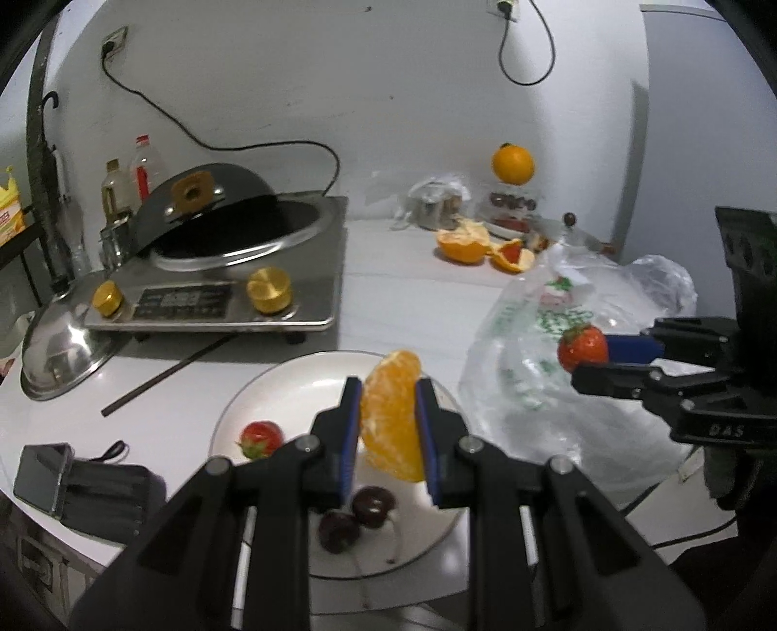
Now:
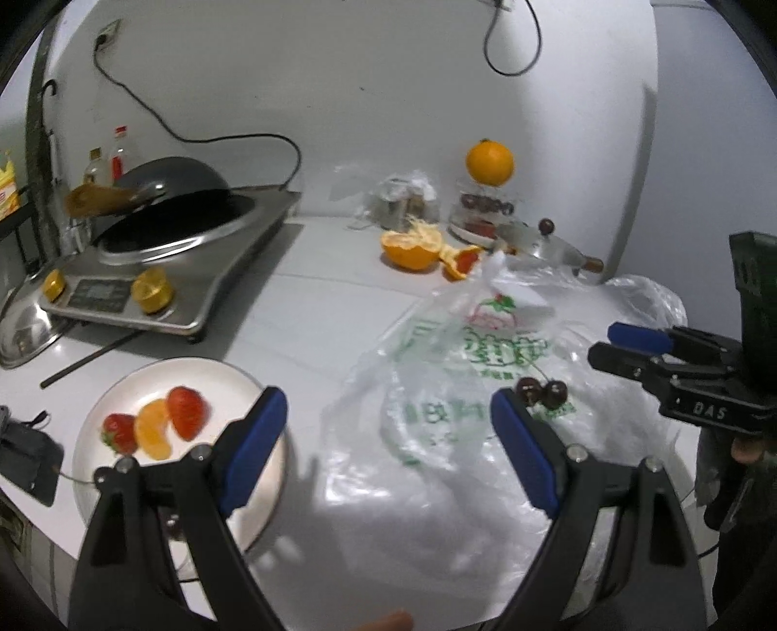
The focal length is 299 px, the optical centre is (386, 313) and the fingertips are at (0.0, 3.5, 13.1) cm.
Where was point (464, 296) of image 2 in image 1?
[535, 280]
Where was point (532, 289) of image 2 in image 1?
[580, 271]
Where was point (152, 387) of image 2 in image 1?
[290, 388]
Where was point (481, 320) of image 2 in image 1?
[546, 299]
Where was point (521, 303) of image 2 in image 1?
[576, 282]
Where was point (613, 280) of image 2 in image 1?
[637, 260]
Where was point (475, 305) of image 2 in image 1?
[542, 286]
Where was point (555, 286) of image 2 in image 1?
[597, 267]
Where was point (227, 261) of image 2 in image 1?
[335, 261]
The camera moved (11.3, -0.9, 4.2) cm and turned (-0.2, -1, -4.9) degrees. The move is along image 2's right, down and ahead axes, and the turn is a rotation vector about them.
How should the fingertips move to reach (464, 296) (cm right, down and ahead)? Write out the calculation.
In image 1: (535, 280)
Lens distortion: too large to triangulate
Depth ≈ 27.0 cm
Right of the camera ≈ 7.3 cm
Down from the camera ≈ -1.6 cm
From the fingertips = (right, down, depth) − fingertips = (7.3, -1.6, 27.0) − (0.0, 3.5, 13.1) = (7.3, -5.1, 13.9) cm
Would closing now pinch that exact spot? no
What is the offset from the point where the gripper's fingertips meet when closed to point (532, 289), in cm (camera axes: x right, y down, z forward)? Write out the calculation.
In image 1: (580, 271)
Lens distortion: too large to triangulate
Depth ≈ 28.3 cm
Right of the camera ≈ 15.2 cm
Down from the camera ≈ -2.5 cm
From the fingertips = (right, down, depth) − fingertips = (15.2, -2.5, 28.3) − (0.0, 3.5, 13.1) = (15.2, -6.0, 15.2) cm
Would closing now pinch that exact spot? no
